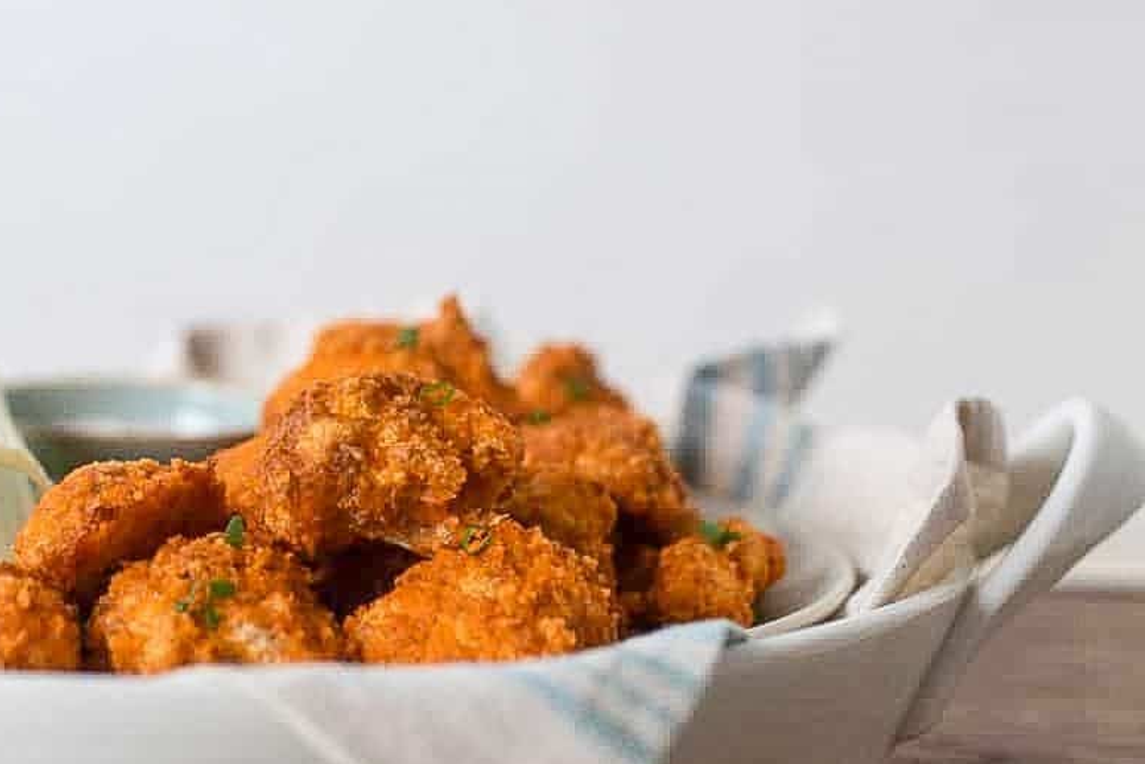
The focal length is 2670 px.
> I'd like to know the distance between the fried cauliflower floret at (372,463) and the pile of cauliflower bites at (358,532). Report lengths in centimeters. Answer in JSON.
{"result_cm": 1.4}
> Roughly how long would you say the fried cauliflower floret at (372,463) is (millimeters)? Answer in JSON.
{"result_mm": 54}
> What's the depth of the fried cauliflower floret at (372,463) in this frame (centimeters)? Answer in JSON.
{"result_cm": 47.3}
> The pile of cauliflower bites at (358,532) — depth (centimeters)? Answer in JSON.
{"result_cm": 47.8}
